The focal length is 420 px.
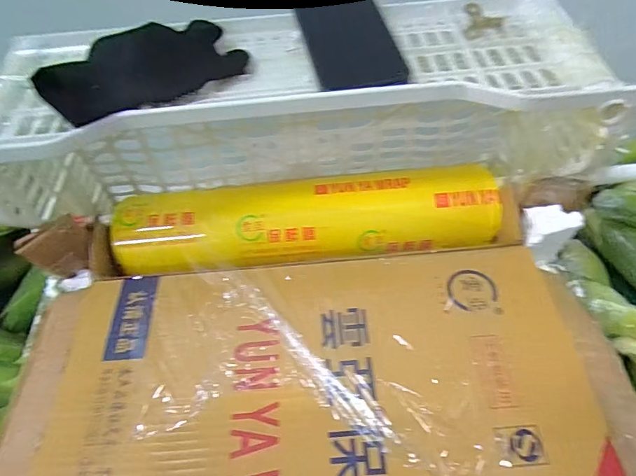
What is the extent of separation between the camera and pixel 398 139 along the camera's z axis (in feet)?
1.620

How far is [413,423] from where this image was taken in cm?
31.9

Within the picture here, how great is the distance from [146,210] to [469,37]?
0.360m

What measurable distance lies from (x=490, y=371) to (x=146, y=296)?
0.310 metres

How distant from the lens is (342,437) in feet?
1.039

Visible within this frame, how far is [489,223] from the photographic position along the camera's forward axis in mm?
452

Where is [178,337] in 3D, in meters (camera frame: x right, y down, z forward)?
(-0.121, 0.086, 0.366)

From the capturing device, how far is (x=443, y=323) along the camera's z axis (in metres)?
0.365

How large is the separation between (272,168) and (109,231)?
19.6 cm

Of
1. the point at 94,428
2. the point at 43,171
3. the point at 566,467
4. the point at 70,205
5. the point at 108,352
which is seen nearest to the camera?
the point at 566,467

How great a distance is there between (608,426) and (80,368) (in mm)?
420

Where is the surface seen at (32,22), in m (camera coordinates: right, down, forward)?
(-0.693, -0.525, 1.027)

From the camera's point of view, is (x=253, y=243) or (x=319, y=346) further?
(x=253, y=243)

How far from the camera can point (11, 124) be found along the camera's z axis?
336 millimetres

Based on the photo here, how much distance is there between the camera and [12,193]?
14.48 inches

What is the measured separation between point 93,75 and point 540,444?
17.12 inches

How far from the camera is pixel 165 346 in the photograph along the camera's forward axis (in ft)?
1.192

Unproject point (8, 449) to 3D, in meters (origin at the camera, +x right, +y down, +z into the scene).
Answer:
(-0.242, 0.165, 0.331)

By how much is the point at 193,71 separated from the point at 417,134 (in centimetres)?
25.9

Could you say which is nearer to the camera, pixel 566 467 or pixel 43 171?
pixel 566 467

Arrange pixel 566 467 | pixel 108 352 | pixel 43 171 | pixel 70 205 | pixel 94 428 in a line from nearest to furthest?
pixel 566 467 < pixel 94 428 < pixel 108 352 < pixel 43 171 < pixel 70 205

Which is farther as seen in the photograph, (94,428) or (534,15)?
(534,15)

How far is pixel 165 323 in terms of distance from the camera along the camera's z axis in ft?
1.231
